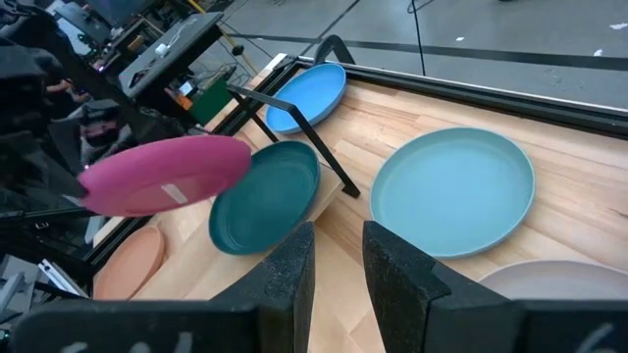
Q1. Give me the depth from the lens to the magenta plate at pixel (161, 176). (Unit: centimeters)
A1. I'd estimate 29.9 cm.

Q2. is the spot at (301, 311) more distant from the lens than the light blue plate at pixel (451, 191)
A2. no

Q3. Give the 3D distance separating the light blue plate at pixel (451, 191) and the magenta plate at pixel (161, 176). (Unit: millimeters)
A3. Roughly 329 mm.

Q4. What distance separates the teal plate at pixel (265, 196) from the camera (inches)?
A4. About 19.6 in from the camera.

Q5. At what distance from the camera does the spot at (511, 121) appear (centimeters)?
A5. Close to 41.4 cm.

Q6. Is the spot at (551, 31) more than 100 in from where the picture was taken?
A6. no

